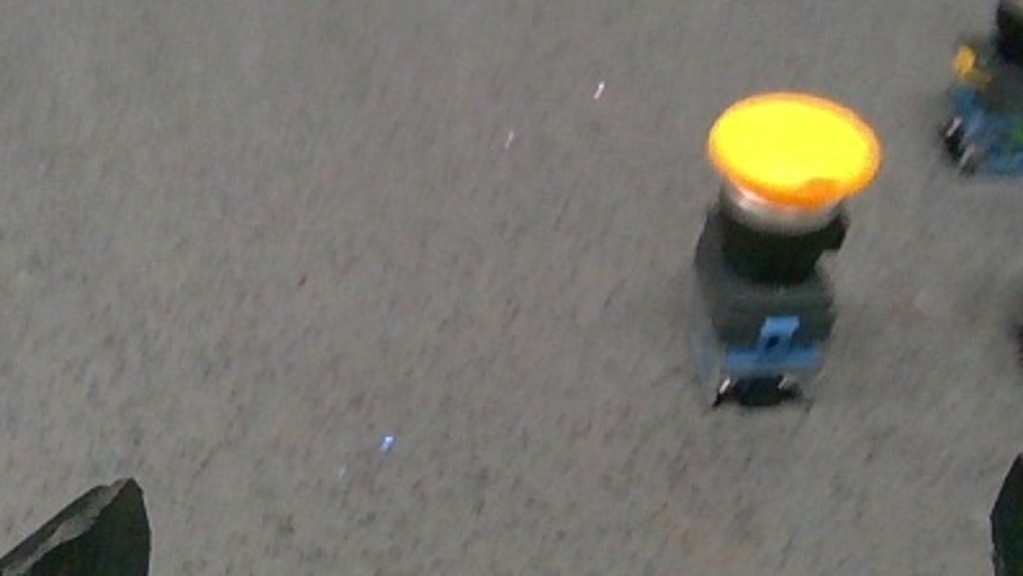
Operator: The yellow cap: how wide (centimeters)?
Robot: 3.9 cm
